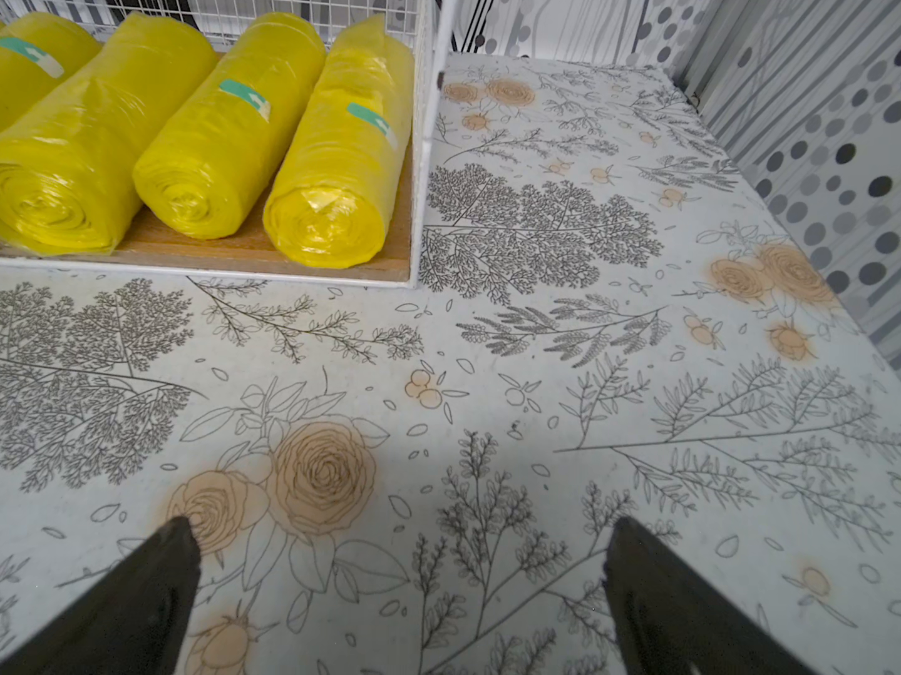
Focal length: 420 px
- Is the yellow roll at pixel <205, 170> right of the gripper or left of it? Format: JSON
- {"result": "left"}
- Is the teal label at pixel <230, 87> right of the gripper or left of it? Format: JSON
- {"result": "left"}
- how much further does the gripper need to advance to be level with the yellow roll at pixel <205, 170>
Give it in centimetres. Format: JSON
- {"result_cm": 11}
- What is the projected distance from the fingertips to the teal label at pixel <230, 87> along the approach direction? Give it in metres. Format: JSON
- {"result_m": 0.15}
